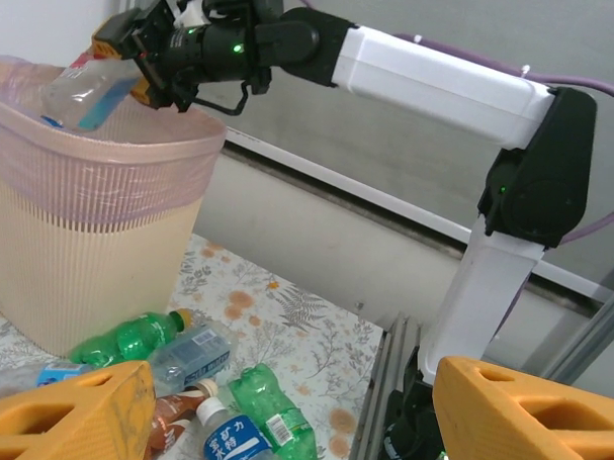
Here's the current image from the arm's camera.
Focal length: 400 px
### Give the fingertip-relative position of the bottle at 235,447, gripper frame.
5.6 cm left, 30.0 cm down, 19.9 cm forward

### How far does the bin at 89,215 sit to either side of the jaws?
20.9 cm left

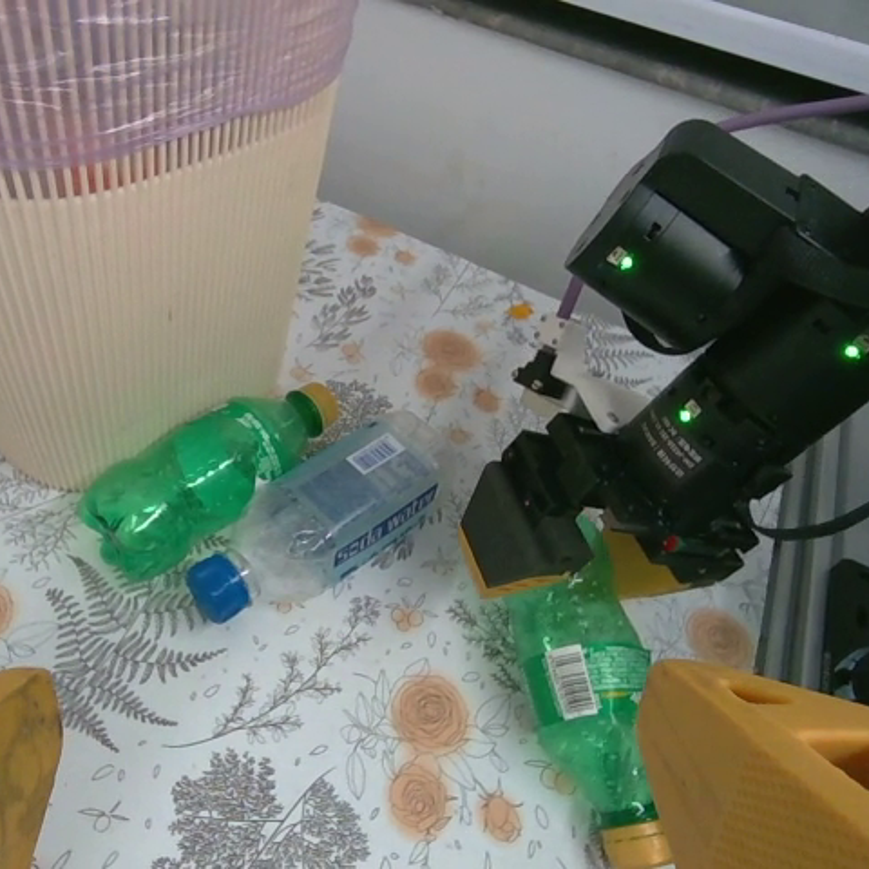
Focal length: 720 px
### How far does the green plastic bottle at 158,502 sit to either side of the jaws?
9.4 cm left

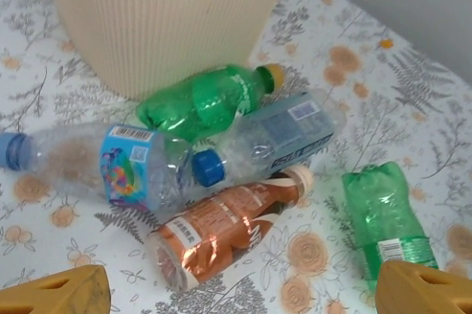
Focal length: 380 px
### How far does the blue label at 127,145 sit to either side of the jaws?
8.6 cm left

